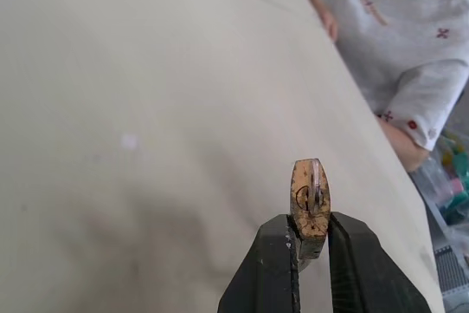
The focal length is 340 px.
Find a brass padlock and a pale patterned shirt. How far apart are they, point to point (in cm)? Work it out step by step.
Brass padlock: pixel (309, 201), depth ≈ 9.8 cm
Pale patterned shirt: pixel (415, 49), depth ≈ 73.8 cm
Gap across the image ≈ 43.8 cm
Depth gap = 73.8 − 9.8 = 64.0 cm
Straight-line distance = √(gap across the image² + depth gap²) = √(43.8² + 64.0²) = 77.6 cm
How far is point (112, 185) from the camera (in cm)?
9.3
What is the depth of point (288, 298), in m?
0.063
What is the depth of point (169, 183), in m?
0.110
